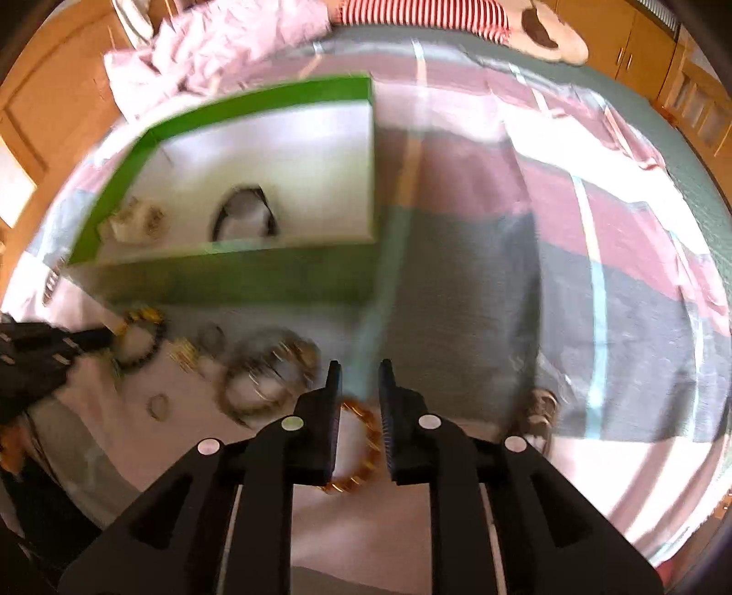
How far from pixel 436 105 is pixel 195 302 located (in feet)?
1.158

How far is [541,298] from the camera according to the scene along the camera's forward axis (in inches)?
6.10

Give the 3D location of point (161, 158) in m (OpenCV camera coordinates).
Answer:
(-0.258, -0.180, 0.261)

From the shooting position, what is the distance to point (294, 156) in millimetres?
259

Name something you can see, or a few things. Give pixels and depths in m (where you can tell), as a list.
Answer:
- amber bracelet (361,446)
- striped plush toy (457,18)
- box (228,274): 0.152 m

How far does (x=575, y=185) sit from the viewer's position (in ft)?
0.752

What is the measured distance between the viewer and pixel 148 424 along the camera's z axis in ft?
0.522

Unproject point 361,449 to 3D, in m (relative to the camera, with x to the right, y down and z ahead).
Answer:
(0.000, 0.091, 0.152)

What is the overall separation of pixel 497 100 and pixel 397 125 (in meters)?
0.183

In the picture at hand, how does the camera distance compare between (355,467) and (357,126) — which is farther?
(357,126)

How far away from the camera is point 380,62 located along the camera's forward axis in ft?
1.240

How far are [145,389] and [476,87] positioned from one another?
1.842 feet

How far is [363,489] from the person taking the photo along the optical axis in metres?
0.141

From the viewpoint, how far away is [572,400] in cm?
14.9

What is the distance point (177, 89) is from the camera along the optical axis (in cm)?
36.2

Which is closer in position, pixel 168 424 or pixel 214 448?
pixel 214 448

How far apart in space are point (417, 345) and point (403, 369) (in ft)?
0.058

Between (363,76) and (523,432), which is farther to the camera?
(363,76)
